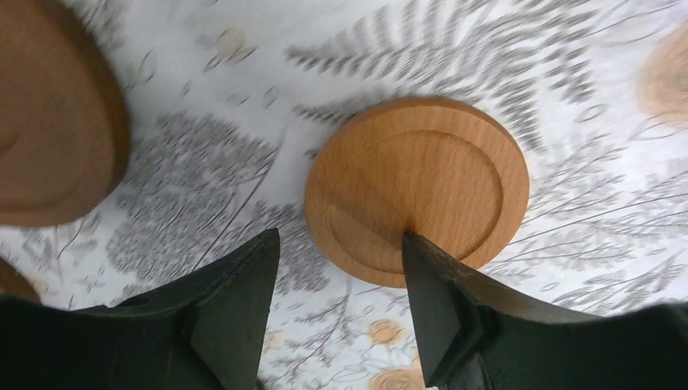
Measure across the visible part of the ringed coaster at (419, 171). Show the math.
Physical size ≈ 8.7 cm
Edges: (306, 217), (524, 161)
Size in pixels = √((524 − 306)² + (217 − 161)²) = 225 px
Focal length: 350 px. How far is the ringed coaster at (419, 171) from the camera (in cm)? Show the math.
Distance = focal length × physical size ÷ size in pixels = 350 × 8.7 ÷ 225 = 13.5 cm
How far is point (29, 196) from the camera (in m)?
0.140
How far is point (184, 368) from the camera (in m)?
0.065
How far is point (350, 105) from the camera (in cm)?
12.6
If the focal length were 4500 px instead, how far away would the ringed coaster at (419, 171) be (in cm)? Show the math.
Distance = focal length × physical size ÷ size in pixels = 4500 × 8.7 ÷ 225 = 174.0 cm
